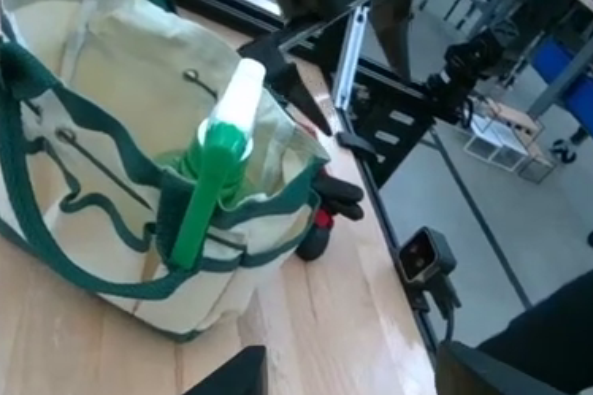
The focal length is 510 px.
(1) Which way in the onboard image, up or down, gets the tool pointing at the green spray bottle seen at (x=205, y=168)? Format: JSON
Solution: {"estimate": "up"}
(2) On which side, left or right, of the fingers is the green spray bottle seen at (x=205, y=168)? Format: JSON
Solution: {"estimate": "left"}
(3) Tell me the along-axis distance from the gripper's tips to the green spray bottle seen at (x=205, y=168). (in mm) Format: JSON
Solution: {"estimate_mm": 102}
